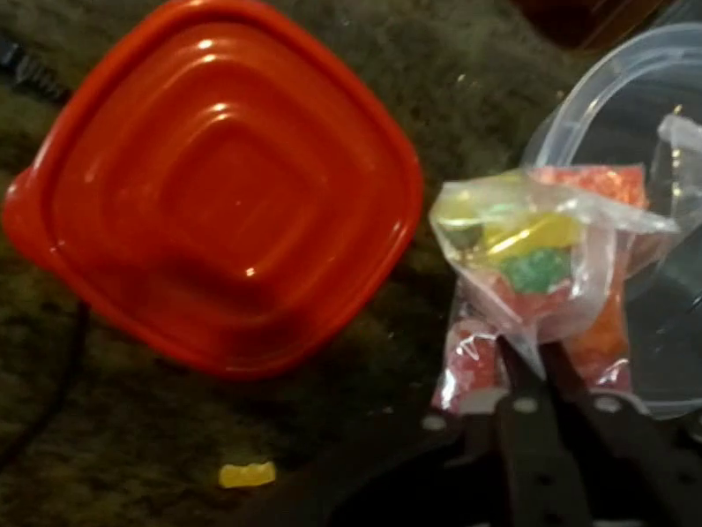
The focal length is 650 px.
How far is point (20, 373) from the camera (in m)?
0.315
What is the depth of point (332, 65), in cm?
28.5
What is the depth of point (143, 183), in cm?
28.7
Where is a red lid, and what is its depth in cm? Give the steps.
Location: (215, 195)
Edges: (85, 80), (364, 301)
Apparent size = sqrt((364 - 85)^2 + (301 - 80)^2) = 356 px
Real size: about 15.5 cm
Depth = focal length * real size / apparent size = 650 * 15.5 / 356 = 28.3 cm
